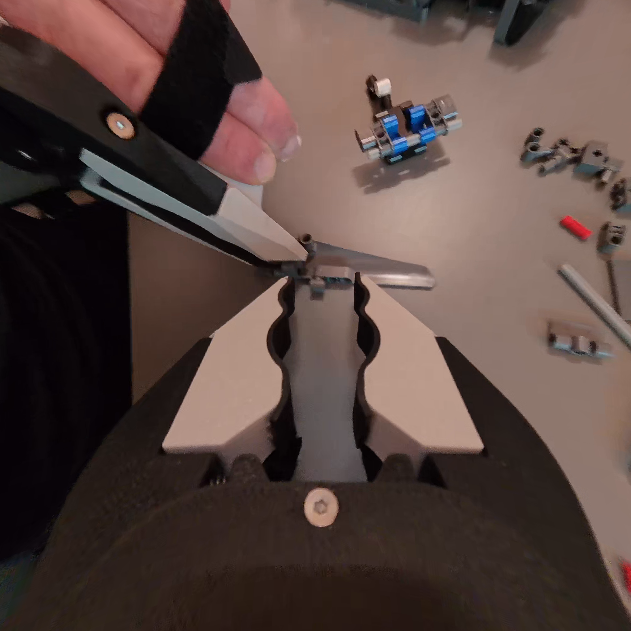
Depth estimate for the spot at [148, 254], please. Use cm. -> 20.1
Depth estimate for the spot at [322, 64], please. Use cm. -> 21.1
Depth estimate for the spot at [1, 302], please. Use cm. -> 23.7
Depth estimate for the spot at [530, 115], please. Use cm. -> 17.2
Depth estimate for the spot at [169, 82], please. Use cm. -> 8.7
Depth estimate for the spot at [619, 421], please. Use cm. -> 13.2
